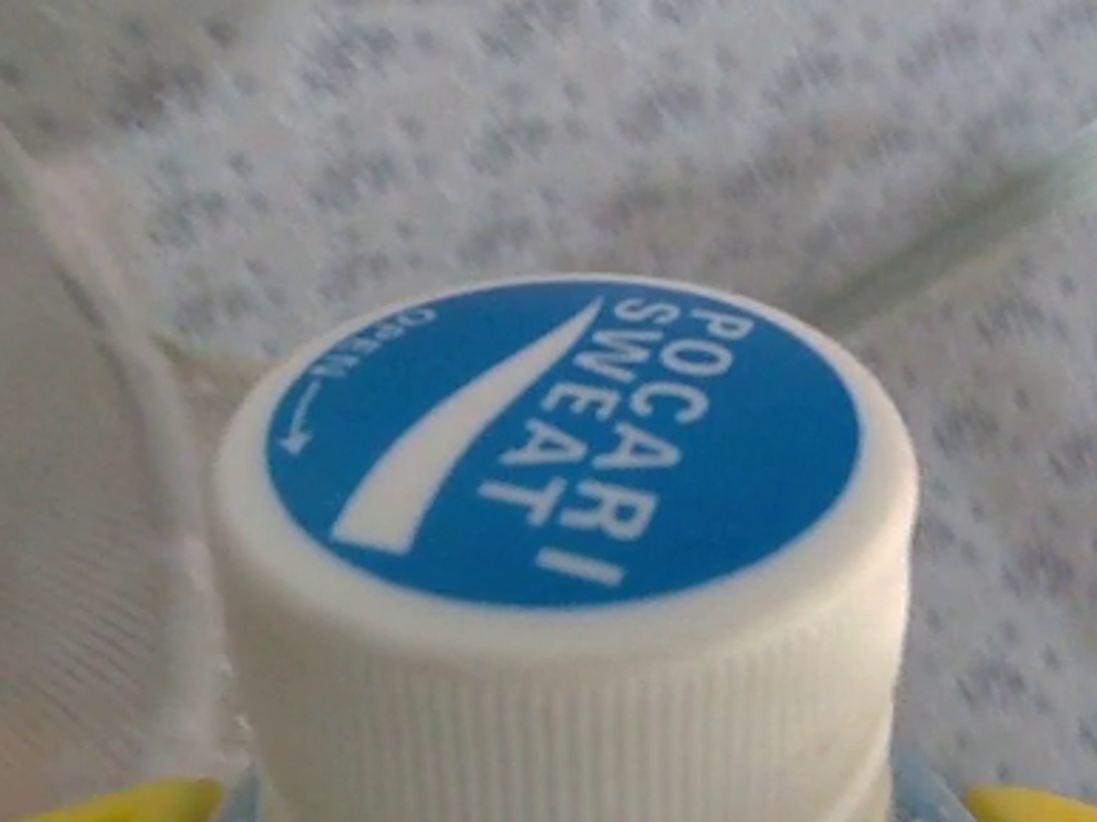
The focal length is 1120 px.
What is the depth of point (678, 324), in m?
0.08
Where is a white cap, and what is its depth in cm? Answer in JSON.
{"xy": [565, 531], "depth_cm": 6.2}
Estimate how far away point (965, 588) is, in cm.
80.9
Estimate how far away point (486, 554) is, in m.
0.06
